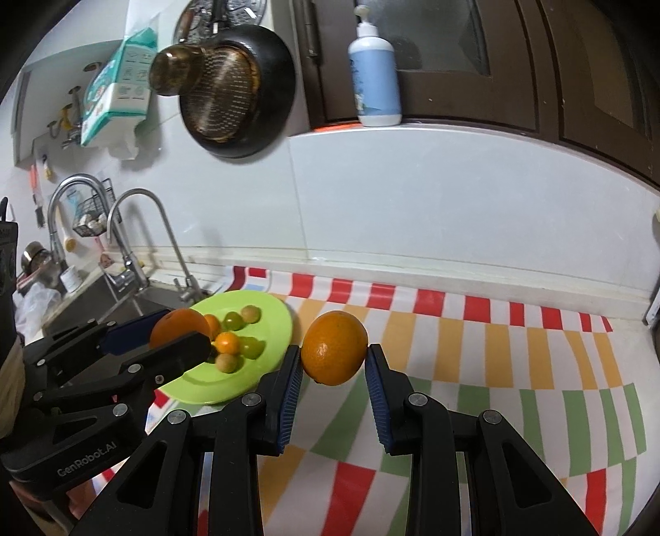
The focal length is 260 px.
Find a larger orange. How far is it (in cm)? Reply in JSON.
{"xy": [333, 352], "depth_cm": 10.7}
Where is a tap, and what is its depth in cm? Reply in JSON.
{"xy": [191, 292], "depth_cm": 43.9}
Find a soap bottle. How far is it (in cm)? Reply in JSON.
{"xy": [383, 86], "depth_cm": 24.5}
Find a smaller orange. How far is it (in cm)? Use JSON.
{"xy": [227, 343], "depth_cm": 30.4}
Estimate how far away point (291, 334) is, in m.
0.320
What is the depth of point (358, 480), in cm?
17.8
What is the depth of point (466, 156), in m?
0.255
